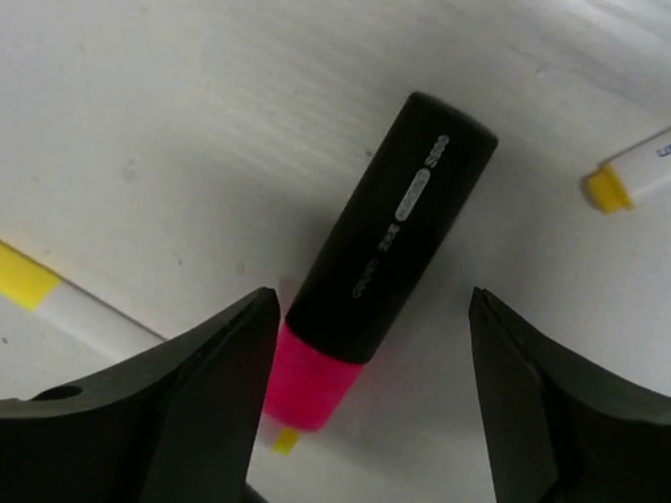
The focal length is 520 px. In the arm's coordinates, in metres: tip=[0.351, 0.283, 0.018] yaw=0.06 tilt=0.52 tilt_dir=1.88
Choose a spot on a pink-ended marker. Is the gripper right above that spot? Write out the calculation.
Pink-ended marker: pixel (412, 193)
Spot straight below the gripper: (373, 302)
Offset right in the picture ~ 0.011 m
Offset up in the picture ~ 0.035 m
Picture right, in the arm's axes = (cos(yaw), sin(yaw)) = (cos(0.06), sin(0.06)) = (0.998, 0.060)
Picture up, in the arm's axes = (-sin(yaw), cos(yaw)) = (-0.060, 0.998)
Move = offset right * picture right + offset up * picture up = 0.011 * (0.998, 0.060) + 0.035 * (-0.060, 0.998) = (0.009, 0.036) m
Target = tip + move = (0.351, 0.283) + (0.009, 0.036) = (0.360, 0.319) m
Length of the move = sqrt(0.009**2 + 0.036**2) = 0.037 m
Lined up (within 0.02 m)? 0.037 >= 0.02, so no
